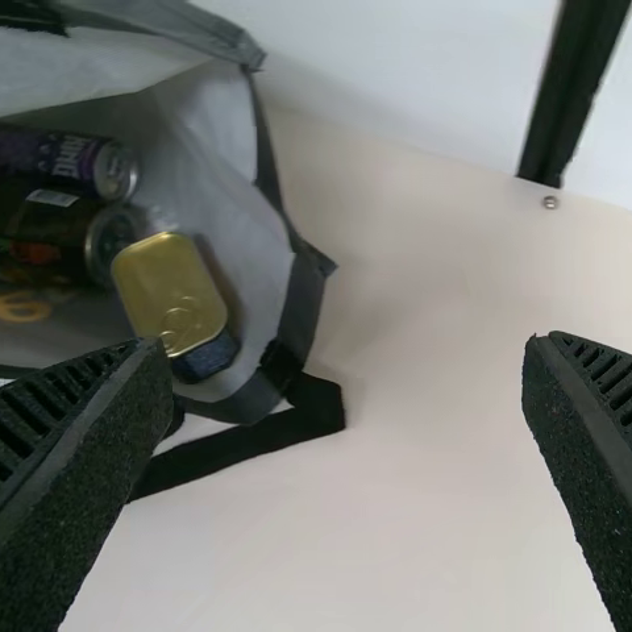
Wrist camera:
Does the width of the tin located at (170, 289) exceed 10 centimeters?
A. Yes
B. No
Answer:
B. No
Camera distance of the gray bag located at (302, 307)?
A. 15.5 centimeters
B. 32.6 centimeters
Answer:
B. 32.6 centimeters
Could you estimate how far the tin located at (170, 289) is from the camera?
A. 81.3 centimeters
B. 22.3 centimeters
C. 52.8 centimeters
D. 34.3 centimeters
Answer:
D. 34.3 centimeters
